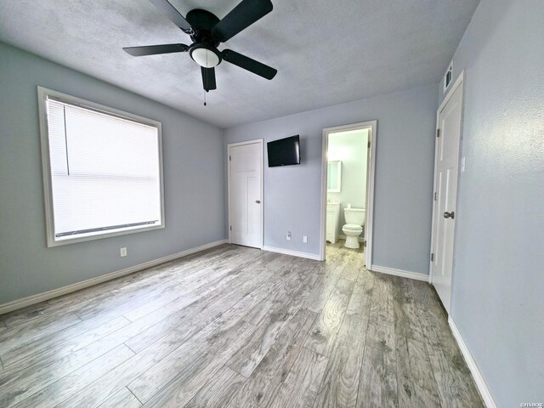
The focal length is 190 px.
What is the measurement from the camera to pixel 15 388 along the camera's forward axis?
110cm

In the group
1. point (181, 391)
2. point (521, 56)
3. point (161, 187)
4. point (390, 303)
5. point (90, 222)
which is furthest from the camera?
point (161, 187)

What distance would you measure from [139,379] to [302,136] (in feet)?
10.6

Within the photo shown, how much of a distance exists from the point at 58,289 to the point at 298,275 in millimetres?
2687

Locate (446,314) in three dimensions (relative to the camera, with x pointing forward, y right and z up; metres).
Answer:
(1.73, 1.58, -1.00)

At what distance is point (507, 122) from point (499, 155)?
167mm

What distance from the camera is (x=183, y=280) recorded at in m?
2.39

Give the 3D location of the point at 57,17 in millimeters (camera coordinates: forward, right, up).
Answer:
(1446, -1625, 1412)

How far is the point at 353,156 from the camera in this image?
13.9 feet

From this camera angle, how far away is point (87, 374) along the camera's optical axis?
1186 millimetres

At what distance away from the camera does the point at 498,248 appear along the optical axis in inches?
39.8

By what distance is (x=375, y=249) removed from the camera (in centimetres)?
268

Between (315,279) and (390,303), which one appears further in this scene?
(315,279)

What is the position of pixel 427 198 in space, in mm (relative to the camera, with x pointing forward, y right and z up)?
(2355, 1923, 68)

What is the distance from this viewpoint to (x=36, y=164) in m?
1.90

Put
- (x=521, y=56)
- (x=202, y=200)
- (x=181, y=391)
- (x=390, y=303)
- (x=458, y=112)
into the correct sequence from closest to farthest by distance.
(x=521, y=56), (x=181, y=391), (x=458, y=112), (x=390, y=303), (x=202, y=200)

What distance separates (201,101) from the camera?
109 inches

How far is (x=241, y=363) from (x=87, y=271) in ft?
7.26

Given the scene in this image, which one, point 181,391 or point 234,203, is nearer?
point 181,391

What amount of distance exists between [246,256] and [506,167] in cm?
305

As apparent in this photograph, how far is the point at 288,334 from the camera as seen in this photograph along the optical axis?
1.51 meters

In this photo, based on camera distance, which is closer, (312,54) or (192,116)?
(312,54)

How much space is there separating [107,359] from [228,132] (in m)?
3.66
